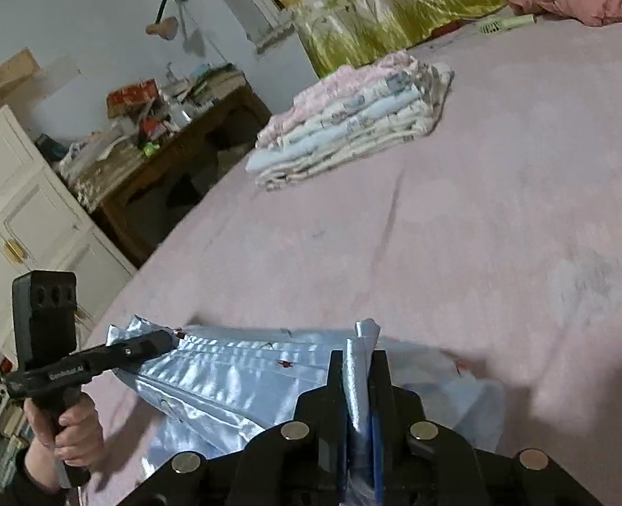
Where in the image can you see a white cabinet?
(5,226)

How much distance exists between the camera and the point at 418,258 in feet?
0.90

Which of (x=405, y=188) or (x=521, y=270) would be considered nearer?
(x=521, y=270)

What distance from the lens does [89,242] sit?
3.973ft

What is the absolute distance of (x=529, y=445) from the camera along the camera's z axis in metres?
0.12

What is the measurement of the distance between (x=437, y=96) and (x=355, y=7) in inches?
28.74

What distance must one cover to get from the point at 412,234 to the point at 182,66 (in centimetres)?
190.1

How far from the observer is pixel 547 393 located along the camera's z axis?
0.14 m

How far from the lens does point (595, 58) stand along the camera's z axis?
345mm

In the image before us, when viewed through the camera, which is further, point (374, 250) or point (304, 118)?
point (304, 118)

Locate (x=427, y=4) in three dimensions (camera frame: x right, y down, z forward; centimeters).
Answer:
(34.9, -82.1, 91.5)

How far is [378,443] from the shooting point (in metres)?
0.07

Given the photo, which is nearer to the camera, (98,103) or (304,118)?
(304,118)

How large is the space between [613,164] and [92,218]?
1515 millimetres

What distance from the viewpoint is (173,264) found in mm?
673

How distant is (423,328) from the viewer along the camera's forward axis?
0.22 m

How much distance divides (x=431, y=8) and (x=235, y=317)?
3.695 ft

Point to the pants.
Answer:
(253,376)

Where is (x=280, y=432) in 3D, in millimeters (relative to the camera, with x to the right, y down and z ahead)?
(-8, 43, 78)
